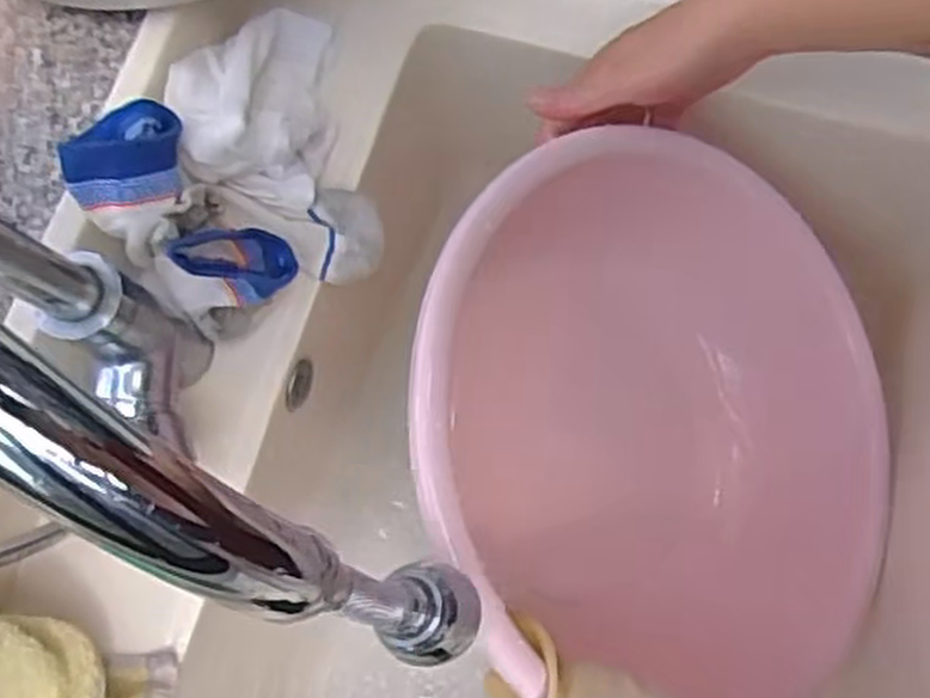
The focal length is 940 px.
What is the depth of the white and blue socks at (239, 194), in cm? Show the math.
Edges: (59, 169), (331, 38)
True span ≈ 16.4 cm
Apparent span = √((331 - 59)² + (169 - 38)²) = 302 px
Distance from the camera = focal length · true span / apparent span = 940 · 16.4 / 302 = 51.0 cm
